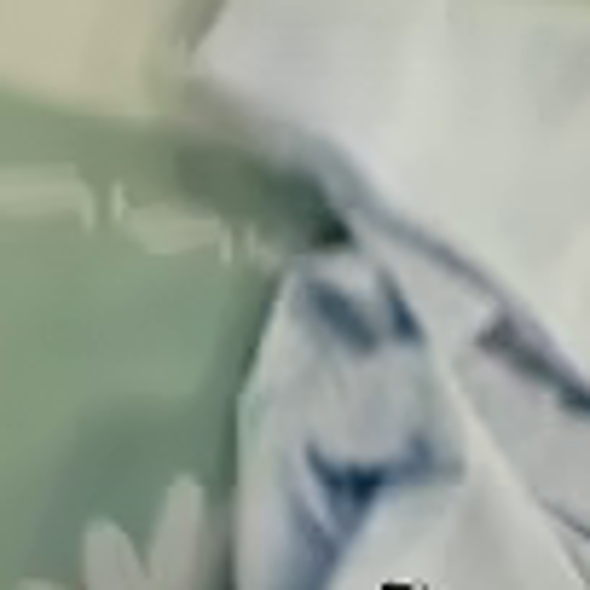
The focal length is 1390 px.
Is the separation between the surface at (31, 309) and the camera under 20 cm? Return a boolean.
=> false
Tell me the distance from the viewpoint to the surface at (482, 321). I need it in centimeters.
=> The depth is 36.3 cm.
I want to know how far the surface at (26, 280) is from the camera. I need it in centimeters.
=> Its depth is about 27.2 cm.
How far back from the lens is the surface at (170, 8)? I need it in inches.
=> Maybe 10.9 in.
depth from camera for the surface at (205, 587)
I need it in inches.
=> Roughly 12.9 in from the viewpoint.
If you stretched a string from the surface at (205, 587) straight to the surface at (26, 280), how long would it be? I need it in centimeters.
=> About 9.7 cm apart.
